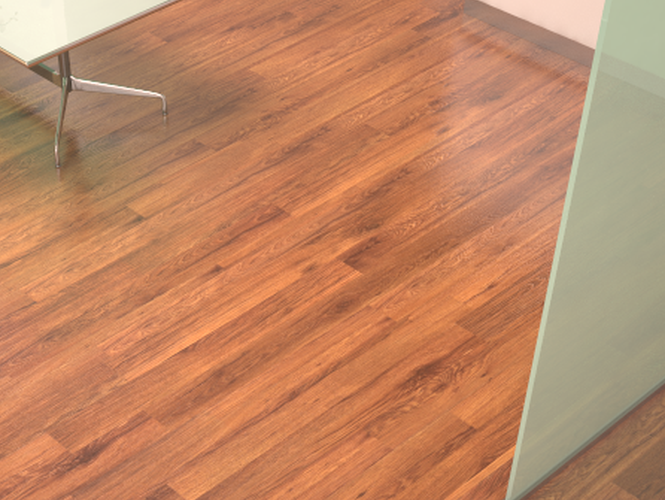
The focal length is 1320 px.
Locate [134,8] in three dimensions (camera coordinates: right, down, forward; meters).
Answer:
(-0.67, -0.81, 4.62)

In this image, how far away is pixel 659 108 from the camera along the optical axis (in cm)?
310

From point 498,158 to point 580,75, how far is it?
718 mm

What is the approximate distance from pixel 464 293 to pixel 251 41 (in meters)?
1.82

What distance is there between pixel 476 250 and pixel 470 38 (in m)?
1.47

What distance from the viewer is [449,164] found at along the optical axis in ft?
16.2

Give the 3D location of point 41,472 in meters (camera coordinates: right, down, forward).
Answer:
(-0.82, 0.61, 3.60)

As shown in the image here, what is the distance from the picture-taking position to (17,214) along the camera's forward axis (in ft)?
15.1

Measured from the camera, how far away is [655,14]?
9.44 ft

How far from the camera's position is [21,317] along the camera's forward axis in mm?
4156

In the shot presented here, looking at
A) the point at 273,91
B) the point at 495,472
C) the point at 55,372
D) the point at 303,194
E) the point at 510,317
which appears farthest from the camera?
the point at 273,91

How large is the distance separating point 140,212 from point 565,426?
1.78 metres

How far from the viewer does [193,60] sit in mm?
5514

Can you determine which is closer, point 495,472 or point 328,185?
point 495,472

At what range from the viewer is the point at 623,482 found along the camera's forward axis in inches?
144

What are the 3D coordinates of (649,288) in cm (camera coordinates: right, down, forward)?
(83, 11, 356)

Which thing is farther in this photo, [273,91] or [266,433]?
[273,91]

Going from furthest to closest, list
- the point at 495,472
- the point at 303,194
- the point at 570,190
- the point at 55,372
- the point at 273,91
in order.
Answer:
the point at 273,91 > the point at 303,194 > the point at 55,372 > the point at 495,472 > the point at 570,190

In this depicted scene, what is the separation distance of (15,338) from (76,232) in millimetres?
582

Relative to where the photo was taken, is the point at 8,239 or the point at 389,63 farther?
the point at 389,63

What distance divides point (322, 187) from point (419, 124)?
1.84 feet

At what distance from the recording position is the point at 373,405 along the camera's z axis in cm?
389

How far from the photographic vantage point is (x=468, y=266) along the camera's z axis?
14.6 ft
